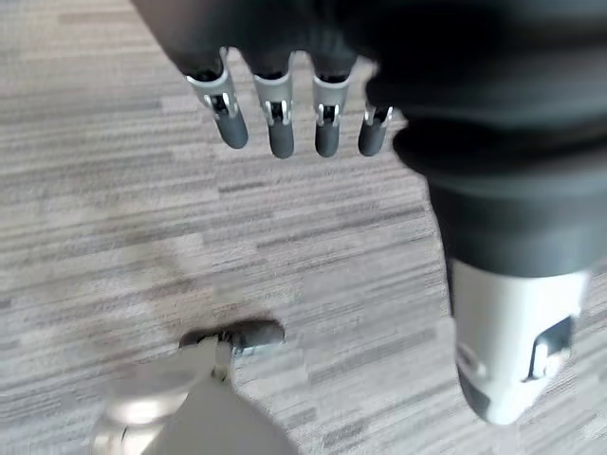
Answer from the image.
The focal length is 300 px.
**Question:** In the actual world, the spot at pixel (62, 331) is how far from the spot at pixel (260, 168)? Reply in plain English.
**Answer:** The vector from the spot at pixel (62, 331) to the spot at pixel (260, 168) has a length of 452mm.

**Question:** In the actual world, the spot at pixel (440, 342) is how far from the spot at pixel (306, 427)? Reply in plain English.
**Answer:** The vector from the spot at pixel (440, 342) to the spot at pixel (306, 427) has a length of 352mm.

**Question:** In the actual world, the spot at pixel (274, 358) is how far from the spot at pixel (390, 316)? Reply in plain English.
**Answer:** The vector from the spot at pixel (274, 358) to the spot at pixel (390, 316) has a length of 267mm.

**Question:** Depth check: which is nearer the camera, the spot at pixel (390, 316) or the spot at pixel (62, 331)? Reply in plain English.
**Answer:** In the comparison between the spot at pixel (390, 316) and the spot at pixel (62, 331), the closer to the camera is the spot at pixel (62, 331).

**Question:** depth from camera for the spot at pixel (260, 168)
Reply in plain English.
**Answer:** The depth of the spot at pixel (260, 168) is 605mm.

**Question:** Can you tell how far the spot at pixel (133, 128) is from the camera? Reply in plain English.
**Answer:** The spot at pixel (133, 128) lies at roughly 551mm from the camera.

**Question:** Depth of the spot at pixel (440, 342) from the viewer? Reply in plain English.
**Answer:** The distance between the lens and the spot at pixel (440, 342) is 691mm.

